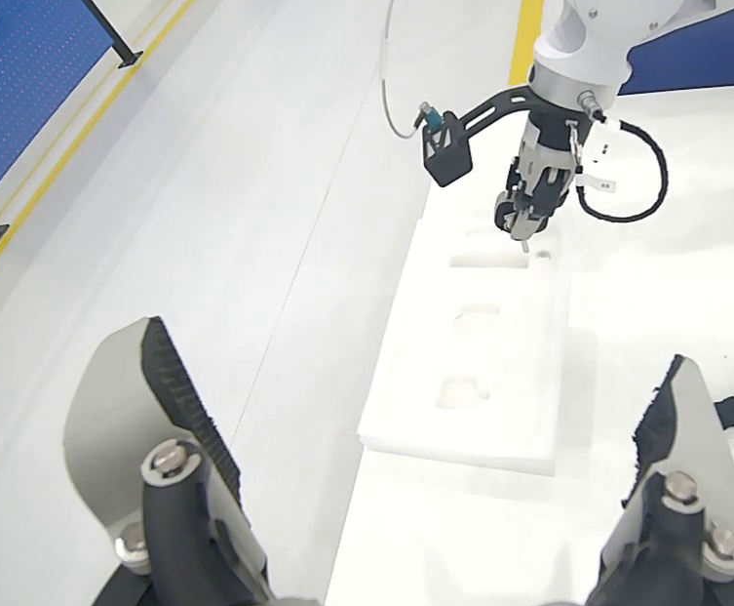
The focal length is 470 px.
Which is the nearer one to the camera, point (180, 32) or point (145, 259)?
point (145, 259)

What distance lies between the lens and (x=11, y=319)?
2040 mm

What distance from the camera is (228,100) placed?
97.89 inches

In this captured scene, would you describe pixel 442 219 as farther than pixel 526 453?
Yes

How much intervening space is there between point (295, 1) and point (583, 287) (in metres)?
3.041

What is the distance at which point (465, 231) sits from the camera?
59.2 cm

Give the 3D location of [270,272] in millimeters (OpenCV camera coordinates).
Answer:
(-327, -102, 1663)

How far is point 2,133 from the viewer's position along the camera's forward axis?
8.601ft

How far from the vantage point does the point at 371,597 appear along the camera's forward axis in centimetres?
40.5

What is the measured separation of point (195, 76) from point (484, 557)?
9.917ft

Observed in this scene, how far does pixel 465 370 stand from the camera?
0.483m

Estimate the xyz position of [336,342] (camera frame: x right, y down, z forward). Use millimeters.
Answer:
(-87, 116, 1398)

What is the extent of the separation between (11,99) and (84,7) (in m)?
0.775

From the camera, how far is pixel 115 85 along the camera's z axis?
3160mm

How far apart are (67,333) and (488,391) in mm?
1858

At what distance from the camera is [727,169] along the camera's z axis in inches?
21.30

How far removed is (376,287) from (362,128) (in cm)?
82.4

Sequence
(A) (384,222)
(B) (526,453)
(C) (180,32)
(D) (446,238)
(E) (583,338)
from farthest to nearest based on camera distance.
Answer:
(C) (180,32) → (A) (384,222) → (D) (446,238) → (E) (583,338) → (B) (526,453)

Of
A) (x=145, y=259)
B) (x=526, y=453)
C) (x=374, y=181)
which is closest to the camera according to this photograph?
(x=526, y=453)

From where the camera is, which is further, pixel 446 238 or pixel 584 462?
pixel 446 238

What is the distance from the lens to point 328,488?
114.9 centimetres

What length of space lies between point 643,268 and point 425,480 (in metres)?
0.347

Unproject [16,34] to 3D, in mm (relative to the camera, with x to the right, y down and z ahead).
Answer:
(-1852, -1415, 2642)
